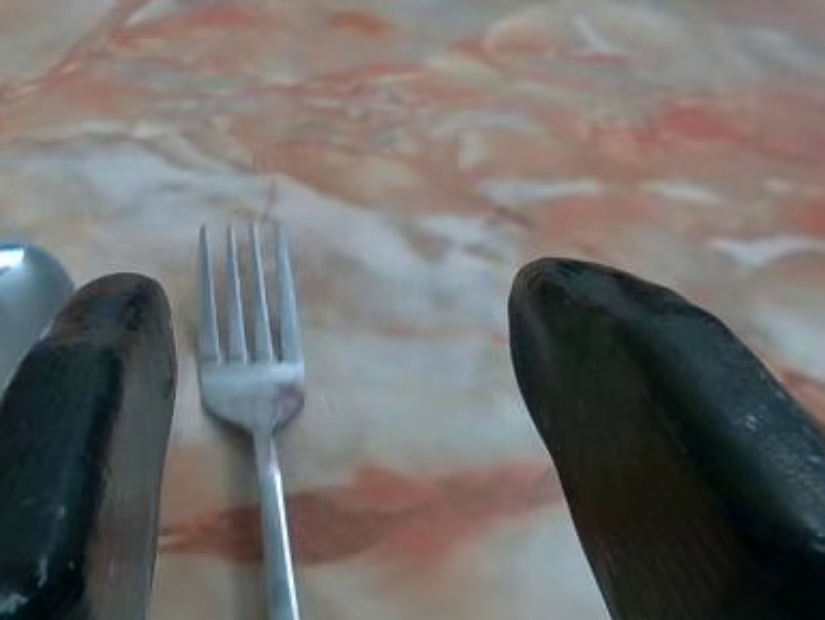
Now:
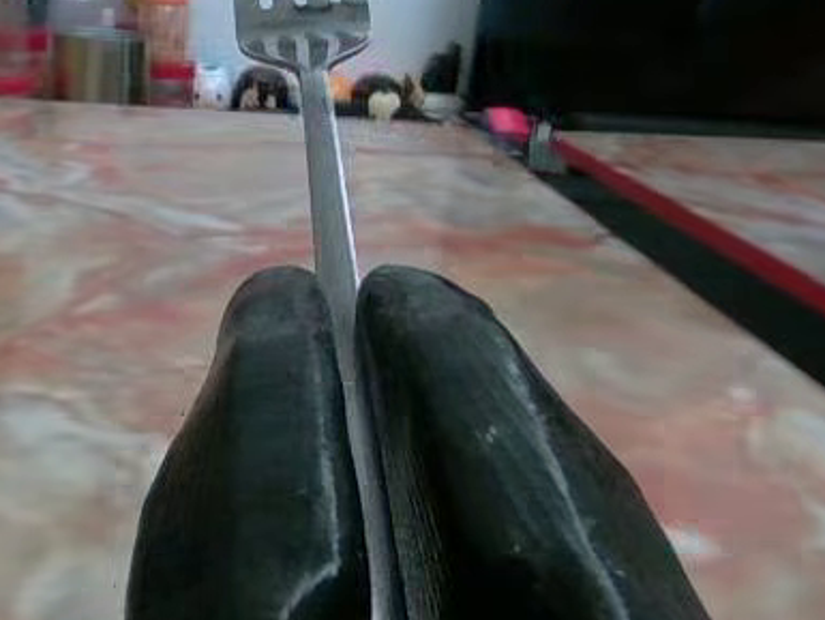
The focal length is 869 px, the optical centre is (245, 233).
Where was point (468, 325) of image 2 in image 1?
on the gripper
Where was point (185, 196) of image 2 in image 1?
out of view
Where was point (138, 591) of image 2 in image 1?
on the gripper
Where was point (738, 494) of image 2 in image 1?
out of view
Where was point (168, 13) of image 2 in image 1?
out of view
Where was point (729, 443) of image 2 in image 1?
out of view
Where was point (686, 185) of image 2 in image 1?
out of view
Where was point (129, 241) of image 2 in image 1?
out of view
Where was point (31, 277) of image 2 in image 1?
out of view
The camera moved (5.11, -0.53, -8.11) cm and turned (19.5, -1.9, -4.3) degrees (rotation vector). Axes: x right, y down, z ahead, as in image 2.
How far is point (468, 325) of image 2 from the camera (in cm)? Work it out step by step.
In image 1: it moves with the camera, so can't triangulate
Estimated depth ≈ 7.9 cm
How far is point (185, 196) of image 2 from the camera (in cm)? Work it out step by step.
In image 1: out of view, so can't triangulate
Estimated depth ≈ 63.6 cm
